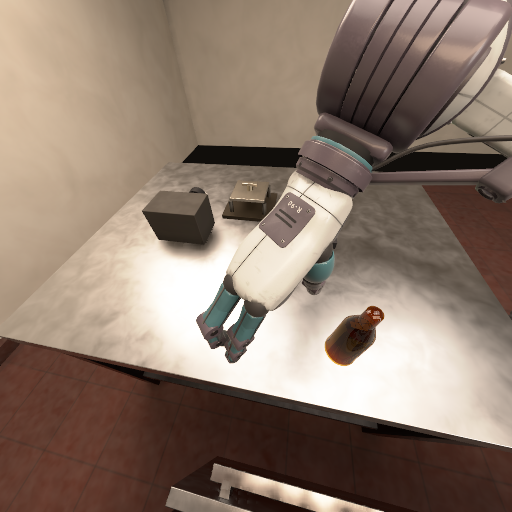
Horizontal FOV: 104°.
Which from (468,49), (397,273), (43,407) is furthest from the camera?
(43,407)

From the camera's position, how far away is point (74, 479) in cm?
92.2

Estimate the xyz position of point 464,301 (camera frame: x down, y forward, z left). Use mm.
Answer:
(120, 519, -551)

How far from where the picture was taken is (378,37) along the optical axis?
0.115 metres

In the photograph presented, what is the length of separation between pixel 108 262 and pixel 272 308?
712 mm

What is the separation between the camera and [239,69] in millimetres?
2656

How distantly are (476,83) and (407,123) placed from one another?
14.1 cm

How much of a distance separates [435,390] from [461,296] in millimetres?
282

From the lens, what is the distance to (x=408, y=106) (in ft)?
0.401

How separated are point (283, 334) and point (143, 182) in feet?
8.424

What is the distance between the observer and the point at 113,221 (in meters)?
0.804

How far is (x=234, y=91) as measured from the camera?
9.336 ft

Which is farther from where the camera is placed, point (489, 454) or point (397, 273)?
point (489, 454)

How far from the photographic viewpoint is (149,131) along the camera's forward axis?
2347 mm

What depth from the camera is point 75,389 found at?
1.157 m

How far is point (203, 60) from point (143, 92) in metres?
1.082

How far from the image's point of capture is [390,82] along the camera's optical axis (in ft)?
0.395

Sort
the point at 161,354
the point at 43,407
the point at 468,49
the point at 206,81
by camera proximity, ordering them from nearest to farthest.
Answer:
the point at 468,49
the point at 161,354
the point at 43,407
the point at 206,81

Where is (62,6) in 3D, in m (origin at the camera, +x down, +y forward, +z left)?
(-1.781, 1.403, 1.381)

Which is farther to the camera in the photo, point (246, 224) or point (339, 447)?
point (339, 447)

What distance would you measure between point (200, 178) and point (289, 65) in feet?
8.751

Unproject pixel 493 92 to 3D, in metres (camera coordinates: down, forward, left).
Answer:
(-0.300, 0.361, -0.436)

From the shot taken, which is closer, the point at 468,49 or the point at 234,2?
the point at 468,49
